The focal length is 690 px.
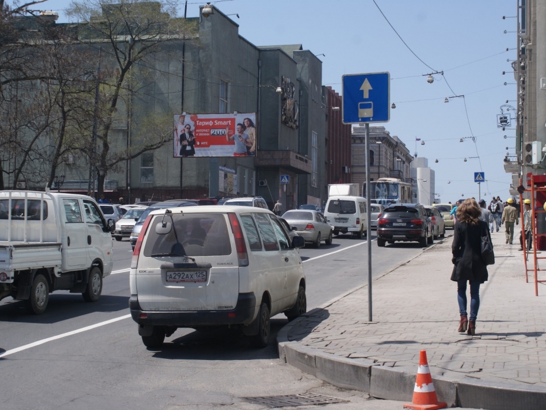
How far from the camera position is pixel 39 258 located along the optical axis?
1086 cm

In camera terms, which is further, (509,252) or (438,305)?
(509,252)

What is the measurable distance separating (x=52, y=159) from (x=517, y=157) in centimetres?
3791

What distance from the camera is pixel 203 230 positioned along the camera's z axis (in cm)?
817

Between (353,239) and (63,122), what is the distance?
1463cm

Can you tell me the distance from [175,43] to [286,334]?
140 feet

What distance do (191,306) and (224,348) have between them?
927 millimetres

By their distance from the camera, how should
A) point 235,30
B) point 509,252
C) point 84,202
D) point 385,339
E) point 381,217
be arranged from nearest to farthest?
point 385,339 → point 84,202 → point 509,252 → point 381,217 → point 235,30

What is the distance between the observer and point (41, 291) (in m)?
11.1

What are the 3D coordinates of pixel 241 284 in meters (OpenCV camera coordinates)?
(-0.37, 0.92, 7.95)

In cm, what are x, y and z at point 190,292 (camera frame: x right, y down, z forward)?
(-96, 101, 801)

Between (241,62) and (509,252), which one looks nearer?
(509,252)

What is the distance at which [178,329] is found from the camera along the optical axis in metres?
9.93

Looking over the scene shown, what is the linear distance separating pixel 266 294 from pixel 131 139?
40.5 metres

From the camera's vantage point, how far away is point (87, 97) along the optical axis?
107ft

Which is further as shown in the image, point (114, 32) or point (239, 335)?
point (114, 32)

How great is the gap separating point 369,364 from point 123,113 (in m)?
44.4

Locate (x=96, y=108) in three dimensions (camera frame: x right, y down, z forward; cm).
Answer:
(-777, -424, 3032)

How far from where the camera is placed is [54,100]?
28.9m

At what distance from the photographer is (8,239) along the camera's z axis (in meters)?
11.9

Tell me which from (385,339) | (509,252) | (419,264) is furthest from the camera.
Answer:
(509,252)

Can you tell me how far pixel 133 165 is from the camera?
49315 mm

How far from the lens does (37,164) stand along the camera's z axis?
46.1 metres
